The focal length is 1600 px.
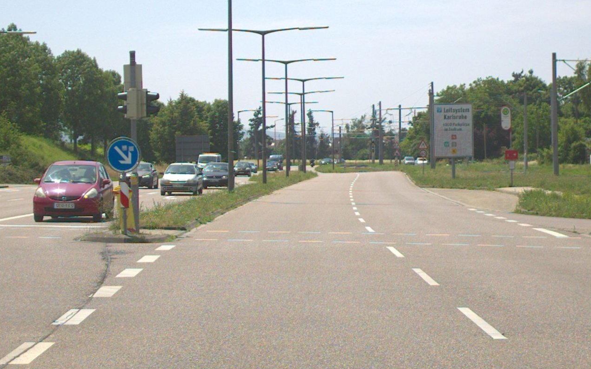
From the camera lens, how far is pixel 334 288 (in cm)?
1920

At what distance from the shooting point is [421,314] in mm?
16040

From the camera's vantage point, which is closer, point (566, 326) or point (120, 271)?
point (566, 326)

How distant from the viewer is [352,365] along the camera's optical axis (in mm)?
11785

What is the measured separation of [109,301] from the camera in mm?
17297

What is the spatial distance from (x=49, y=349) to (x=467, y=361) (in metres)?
3.41

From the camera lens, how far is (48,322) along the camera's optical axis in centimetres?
1525

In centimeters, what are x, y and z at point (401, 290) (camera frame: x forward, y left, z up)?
(1877, -125, -124)

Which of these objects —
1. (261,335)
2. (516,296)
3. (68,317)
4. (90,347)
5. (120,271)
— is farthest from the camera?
(120,271)

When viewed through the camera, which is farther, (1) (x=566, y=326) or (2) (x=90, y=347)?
(1) (x=566, y=326)

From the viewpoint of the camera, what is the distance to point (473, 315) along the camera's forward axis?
15.9m

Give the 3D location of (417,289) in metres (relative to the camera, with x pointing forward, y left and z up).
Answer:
(19.06, -1.45, -1.25)

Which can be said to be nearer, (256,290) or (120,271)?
(256,290)

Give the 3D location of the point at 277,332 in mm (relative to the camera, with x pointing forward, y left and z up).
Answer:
(14235, 159, -1314)

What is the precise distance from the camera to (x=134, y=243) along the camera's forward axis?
94.1ft

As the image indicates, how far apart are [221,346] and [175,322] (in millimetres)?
2141

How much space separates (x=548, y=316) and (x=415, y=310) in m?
1.41

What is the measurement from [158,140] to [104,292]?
11.9m

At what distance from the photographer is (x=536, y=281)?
20.4 m

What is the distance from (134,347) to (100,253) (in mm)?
12806

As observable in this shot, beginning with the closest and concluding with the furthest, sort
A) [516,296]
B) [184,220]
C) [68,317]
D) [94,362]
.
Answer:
[94,362] → [68,317] → [516,296] → [184,220]

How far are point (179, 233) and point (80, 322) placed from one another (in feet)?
51.9

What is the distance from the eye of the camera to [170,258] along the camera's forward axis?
24564 mm
